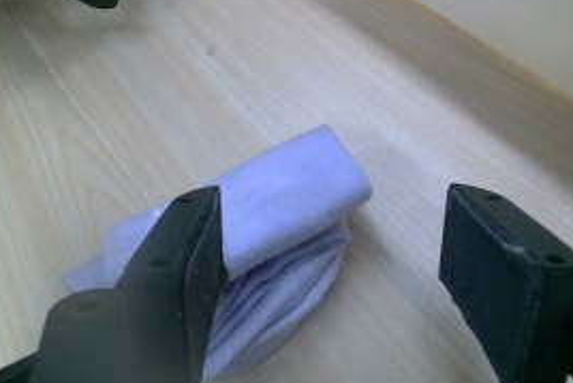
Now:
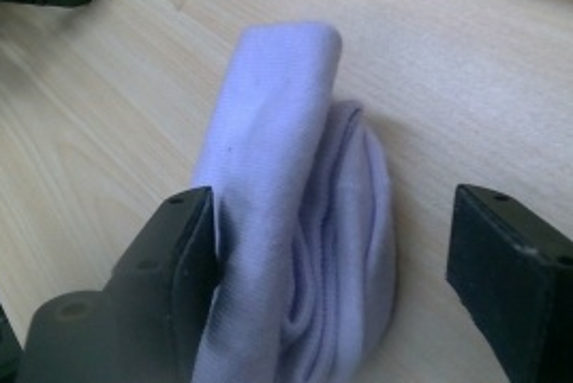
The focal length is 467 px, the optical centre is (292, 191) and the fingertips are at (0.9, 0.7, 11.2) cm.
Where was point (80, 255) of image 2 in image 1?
[59, 235]
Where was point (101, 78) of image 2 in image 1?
[121, 88]
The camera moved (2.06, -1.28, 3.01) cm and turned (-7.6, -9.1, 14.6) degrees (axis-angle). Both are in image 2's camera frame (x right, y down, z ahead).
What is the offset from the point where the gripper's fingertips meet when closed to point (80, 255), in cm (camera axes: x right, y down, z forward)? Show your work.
Match in image 1: (59, 235)
Lens distortion: small
Without the rotation = (59, 235) rotated by (7.6, 9.1, -14.6) degrees = (156, 217)
Parallax in x = 156 − 80 = 76 px
Pixels from centre = 156 − 292 = -136 px
Depth = (focal length × move right − pixels from centre × move ahead) ÷ parallax = (467 × 2.06 − (-136) × 3.01) ÷ 76 = (962.02 − (-409.36)) ÷ 76 = 1371.38 ÷ 76 = 18.0 cm
Right of the camera = (x − centre x) × depth ÷ focal length = (80 − 292) × 18.0 ÷ 467 = -8.2 cm
Down from the camera = (y − centre y) × depth ÷ focal length = (255 − 191) × 18.0 ÷ 467 = 2.5 cm
From the fingertips = (right, down, depth) − fingertips = (-8.2, 2.5, 18.0) − (0.9, 0.7, 11.2) = (-9.1, 1.8, 6.8) cm
If I closed now, would that point be between the fingertips? no
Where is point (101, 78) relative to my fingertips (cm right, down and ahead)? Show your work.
Match in image 1: (121, 88)
Lens distortion: small
Without the rotation = (121, 88) rotated by (7.6, 9.1, -14.6) degrees = (169, 65)
Parallax in x = 169 − 101 = 68 px
Pixels from centre = 169 − 292 = -123 px
Depth = (focal length × move right − pixels from centre × move ahead) ÷ parallax = (467 × 2.06 − (-123) × 3.01) ÷ 68 = (962.02 − (-370.23)) ÷ 68 = 1332.25 ÷ 68 = 19.6 cm
Right of the camera = (x − centre x) × depth ÷ focal length = (101 − 292) × 19.6 ÷ 467 = -8.0 cm
Down from the camera = (y − centre y) × depth ÷ focal length = (78 − 191) × 19.6 ÷ 467 = -4.7 cm
From the fingertips = (right, down, depth) − fingertips = (-8.0, -4.7, 19.6) − (0.9, 0.7, 11.2) = (-8.9, -5.4, 8.4) cm
If I closed now, would that point be between the fingertips? no
